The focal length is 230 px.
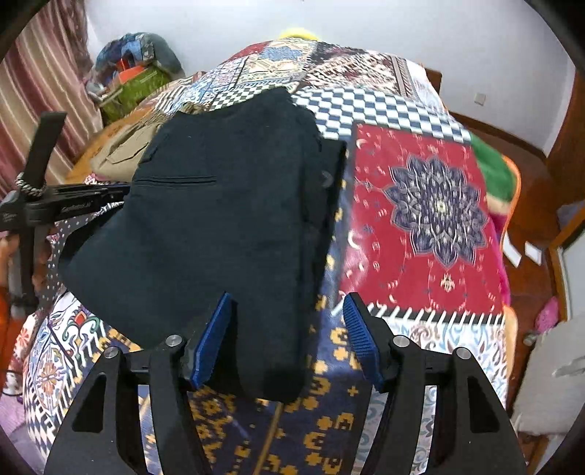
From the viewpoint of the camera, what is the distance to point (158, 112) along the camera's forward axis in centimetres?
37.7

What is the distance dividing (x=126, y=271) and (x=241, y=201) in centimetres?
10.0

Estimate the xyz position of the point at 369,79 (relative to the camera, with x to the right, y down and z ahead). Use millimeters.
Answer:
(151, -294, 309)

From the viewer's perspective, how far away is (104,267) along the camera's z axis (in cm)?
13.7

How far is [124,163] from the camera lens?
293 millimetres

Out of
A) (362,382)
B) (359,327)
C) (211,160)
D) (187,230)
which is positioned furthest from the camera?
(211,160)

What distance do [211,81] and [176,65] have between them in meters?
1.25

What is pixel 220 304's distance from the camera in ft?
0.32

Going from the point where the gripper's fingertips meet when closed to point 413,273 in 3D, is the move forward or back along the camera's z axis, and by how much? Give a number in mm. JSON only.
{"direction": "forward", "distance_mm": 27}

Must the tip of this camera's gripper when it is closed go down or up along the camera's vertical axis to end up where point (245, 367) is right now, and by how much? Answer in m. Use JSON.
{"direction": "down", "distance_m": 0.027}

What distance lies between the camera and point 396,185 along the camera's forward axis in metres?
0.19

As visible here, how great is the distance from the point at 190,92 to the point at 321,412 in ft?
2.35

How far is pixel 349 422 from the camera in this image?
0.10m

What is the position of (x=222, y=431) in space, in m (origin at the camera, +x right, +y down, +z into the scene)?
(-0.034, 0.104, 0.088)

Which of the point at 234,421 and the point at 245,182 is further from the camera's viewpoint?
the point at 245,182

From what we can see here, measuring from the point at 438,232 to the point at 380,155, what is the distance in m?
0.10

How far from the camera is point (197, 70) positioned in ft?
4.01

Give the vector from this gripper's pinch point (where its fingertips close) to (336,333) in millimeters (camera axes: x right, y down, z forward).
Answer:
(31, 21, 4)

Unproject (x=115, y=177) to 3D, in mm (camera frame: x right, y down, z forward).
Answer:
(-297, -114, 303)

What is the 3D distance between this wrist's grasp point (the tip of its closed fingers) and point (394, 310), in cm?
7.8

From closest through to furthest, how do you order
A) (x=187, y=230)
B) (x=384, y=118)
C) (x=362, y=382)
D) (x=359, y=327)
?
(x=359, y=327) → (x=362, y=382) → (x=187, y=230) → (x=384, y=118)

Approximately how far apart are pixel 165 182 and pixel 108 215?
0.305ft

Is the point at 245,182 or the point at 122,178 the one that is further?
the point at 122,178

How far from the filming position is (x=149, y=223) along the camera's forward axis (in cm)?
15.3

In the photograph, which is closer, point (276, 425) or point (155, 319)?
point (276, 425)

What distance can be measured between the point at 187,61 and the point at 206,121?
1.65 metres

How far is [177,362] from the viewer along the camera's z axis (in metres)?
0.06
